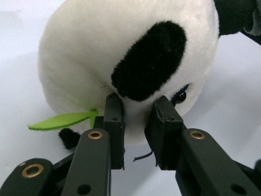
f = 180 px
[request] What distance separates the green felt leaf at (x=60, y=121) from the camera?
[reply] approx. 105 millimeters
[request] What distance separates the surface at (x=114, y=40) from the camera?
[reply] approx. 78 millimeters
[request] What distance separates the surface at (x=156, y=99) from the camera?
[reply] approx. 96 millimeters
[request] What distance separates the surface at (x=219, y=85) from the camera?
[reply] approx. 287 millimeters
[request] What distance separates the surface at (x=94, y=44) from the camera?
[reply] approx. 79 millimeters
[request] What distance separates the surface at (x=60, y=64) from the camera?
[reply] approx. 89 millimeters
